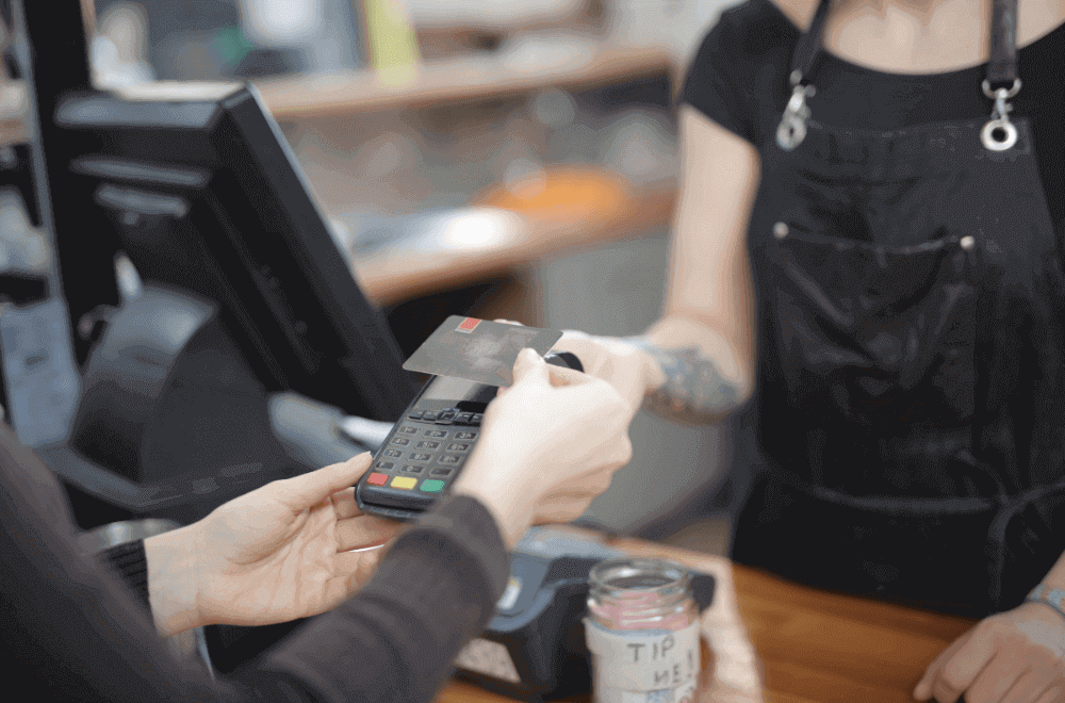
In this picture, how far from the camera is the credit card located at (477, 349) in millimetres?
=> 812 millimeters
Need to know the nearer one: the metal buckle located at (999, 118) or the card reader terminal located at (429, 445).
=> the card reader terminal
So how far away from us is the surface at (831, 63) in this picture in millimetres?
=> 1143 millimeters
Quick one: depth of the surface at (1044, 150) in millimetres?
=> 1031 millimeters
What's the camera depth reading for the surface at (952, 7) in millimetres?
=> 1089 millimeters
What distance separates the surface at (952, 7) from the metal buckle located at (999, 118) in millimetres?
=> 104 millimeters
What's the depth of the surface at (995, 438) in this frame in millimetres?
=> 1074 millimeters
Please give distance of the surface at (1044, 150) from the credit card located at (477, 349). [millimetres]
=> 472 millimeters
